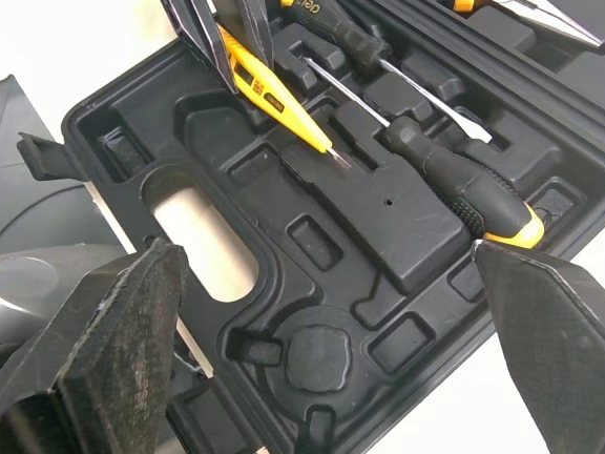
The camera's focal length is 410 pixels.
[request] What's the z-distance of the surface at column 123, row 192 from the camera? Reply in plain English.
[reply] 19.9 cm from the camera.
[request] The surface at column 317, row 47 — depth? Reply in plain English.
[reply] About 22.7 cm from the camera.
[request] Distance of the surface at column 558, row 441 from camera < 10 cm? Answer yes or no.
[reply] yes
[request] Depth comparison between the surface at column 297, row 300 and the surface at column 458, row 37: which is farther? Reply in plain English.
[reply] The surface at column 458, row 37 is more distant.
